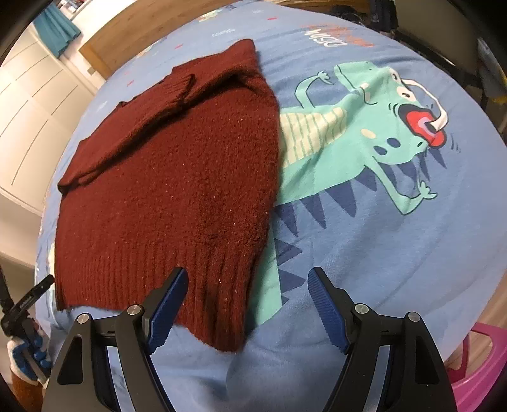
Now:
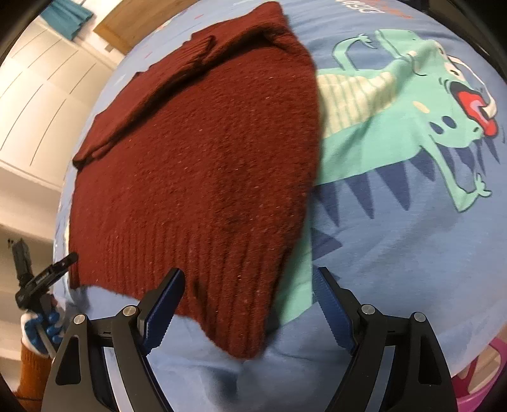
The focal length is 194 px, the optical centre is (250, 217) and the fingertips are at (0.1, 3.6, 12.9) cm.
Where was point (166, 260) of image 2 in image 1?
[157, 274]
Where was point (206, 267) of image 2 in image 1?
[192, 276]
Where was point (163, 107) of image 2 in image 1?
[149, 141]
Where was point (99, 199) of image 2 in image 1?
[87, 223]
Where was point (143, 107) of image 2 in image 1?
[131, 140]
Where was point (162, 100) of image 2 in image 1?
[148, 135]
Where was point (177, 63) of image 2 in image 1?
[162, 100]
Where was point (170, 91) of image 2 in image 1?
[156, 127]
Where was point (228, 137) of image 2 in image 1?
[207, 171]
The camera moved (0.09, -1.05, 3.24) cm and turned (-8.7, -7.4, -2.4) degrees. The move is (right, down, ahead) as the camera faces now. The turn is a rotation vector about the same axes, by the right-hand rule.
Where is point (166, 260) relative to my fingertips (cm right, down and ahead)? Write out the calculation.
In image 1: (157, 274)
Lens distortion: too large to triangulate
Depth ≈ 14.5 cm
Right of the camera ≈ -6.8 cm
Down from the camera ≈ 3.6 cm
From the fingertips = (right, down, depth) - fingertips = (-6.8, 3.6, 14.5) - (0.1, 3.6, 12.9) = (-6.9, 0.0, 1.6) cm
Would the fingertips close on that exact spot? no
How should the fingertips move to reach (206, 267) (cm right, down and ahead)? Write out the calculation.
In image 1: (192, 276)
Lens distortion: small
Corrected for the turn = (192, 276) rotated by (8.7, 7.4, 2.4) degrees = (218, 242)
Parallax in y = 242 - 267 = -25 px
Pixels from centre = 242 - 217 = 25 px
Depth = (focal length · move down - pixels from centre · move ahead) / parallax = (194 · (-1.05) - 25 · 3.24) / (-25) = (-203.7 - 81) / (-25) = -284.7 / (-25) = 11.4 cm
Right of the camera ≈ -2.7 cm
Down from the camera ≈ 3.1 cm
From the fingertips = (right, down, depth) - fingertips = (-2.7, 3.1, 11.4) - (0.1, 3.6, 12.9) = (-2.8, -0.5, -1.5) cm
Would the fingertips close on that exact spot? maybe
